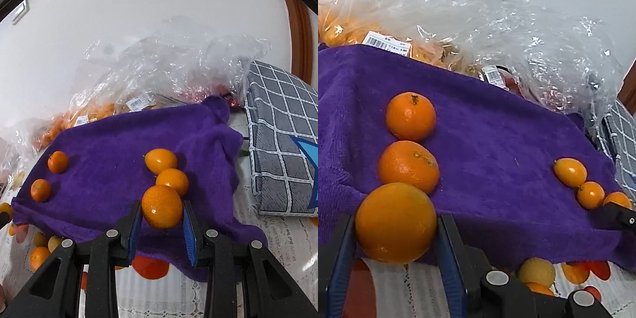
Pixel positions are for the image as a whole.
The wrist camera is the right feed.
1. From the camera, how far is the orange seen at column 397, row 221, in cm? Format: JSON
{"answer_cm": 10.2}
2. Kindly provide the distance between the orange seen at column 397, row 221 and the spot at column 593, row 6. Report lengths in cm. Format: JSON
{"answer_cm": 60.5}
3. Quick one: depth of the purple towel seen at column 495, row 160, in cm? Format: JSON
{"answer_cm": 29.3}
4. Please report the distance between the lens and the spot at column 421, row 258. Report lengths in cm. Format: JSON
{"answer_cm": 16.7}
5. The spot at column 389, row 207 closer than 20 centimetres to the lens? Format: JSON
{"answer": true}
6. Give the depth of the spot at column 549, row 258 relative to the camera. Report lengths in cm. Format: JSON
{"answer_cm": 21.3}
